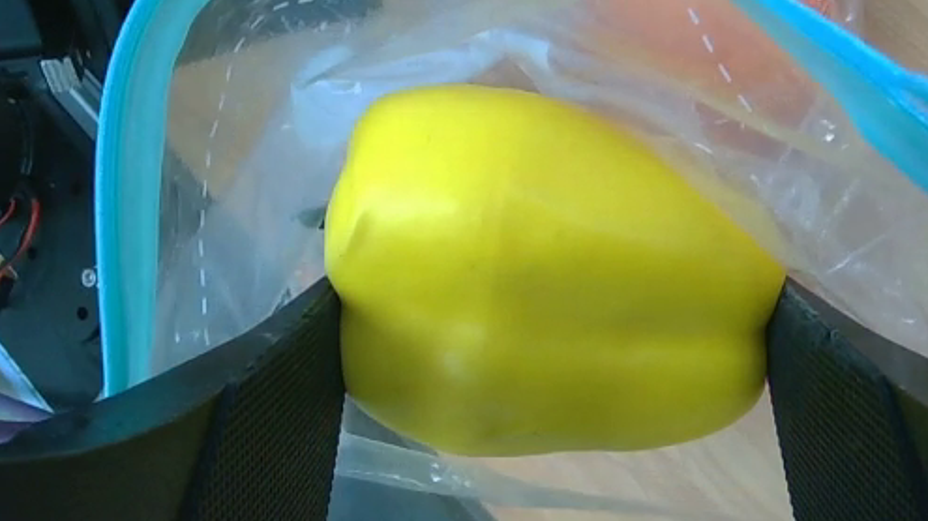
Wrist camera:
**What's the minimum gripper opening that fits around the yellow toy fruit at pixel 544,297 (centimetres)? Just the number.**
7.9

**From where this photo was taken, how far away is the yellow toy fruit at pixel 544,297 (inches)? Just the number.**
4.5

